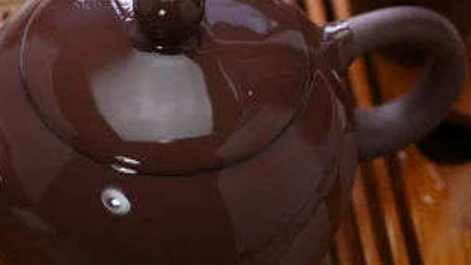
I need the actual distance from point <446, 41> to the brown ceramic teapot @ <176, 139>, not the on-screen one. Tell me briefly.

Best guess: 9.5 cm.

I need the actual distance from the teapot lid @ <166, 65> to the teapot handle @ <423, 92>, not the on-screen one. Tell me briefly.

Best guess: 9.7 cm.

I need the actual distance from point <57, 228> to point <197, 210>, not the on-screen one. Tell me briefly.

Best guess: 3.9 cm.

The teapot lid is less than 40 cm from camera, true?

No.

